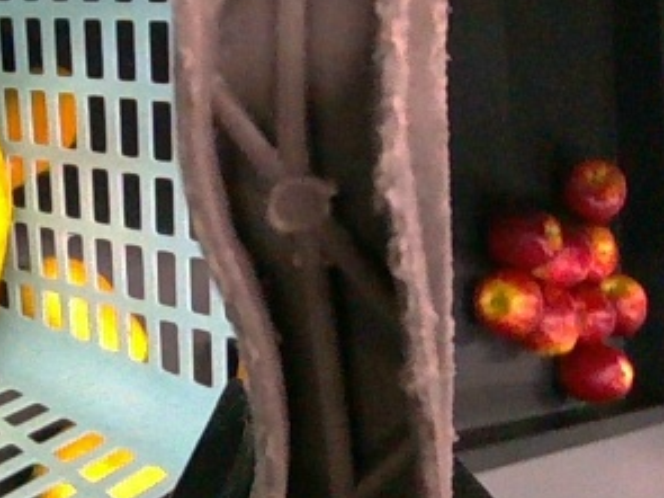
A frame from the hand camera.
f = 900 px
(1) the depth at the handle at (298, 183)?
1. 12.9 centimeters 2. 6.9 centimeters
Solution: 2.
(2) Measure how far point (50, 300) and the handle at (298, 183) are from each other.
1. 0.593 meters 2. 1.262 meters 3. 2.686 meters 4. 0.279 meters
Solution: 4.
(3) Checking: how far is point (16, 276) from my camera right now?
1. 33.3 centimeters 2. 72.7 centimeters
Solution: 1.
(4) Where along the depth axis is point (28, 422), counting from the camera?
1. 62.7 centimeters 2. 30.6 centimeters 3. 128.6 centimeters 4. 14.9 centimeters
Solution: 2.
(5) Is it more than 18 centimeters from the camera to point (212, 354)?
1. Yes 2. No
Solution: 1.
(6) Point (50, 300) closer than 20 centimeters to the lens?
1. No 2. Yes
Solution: 1.
